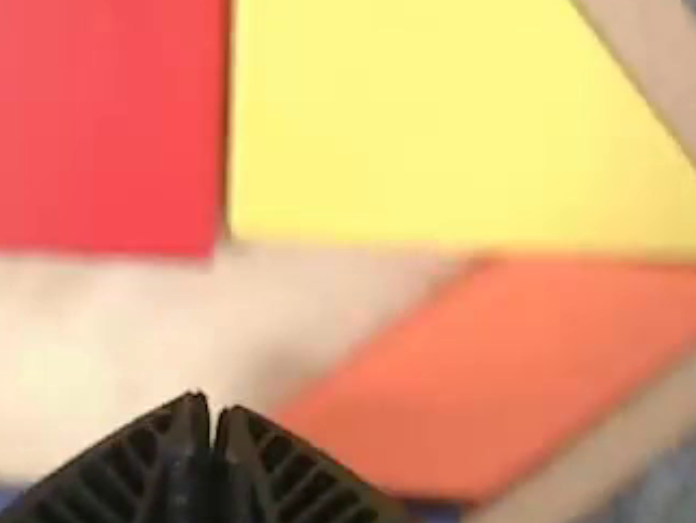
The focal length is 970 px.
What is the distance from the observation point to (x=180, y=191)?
11.8cm

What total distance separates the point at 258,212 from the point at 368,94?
2.0 centimetres

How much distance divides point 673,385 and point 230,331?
0.199 ft

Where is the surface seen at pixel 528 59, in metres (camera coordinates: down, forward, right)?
(-0.024, 0.119, 0.022)

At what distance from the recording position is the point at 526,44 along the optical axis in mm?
119

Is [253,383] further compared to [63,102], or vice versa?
[253,383]

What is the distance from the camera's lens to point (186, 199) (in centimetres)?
11.8

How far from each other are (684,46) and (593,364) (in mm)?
42

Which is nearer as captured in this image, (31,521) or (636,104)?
(31,521)

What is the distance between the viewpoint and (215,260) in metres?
0.131

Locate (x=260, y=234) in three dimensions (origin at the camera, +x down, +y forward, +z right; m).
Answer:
(-0.003, 0.122, -0.011)

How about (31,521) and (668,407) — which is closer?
(31,521)

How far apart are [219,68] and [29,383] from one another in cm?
5.2

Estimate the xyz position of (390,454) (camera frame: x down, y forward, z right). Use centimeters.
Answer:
(2.6, 13.3, 0.6)

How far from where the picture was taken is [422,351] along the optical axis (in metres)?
0.130

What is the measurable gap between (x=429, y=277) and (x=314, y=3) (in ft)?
0.134

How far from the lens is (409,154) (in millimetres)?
121

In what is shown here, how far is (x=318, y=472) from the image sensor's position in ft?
0.356

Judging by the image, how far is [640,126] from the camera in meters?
0.123

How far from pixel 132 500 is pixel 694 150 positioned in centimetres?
8.1

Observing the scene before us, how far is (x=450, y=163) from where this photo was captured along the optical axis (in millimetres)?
122
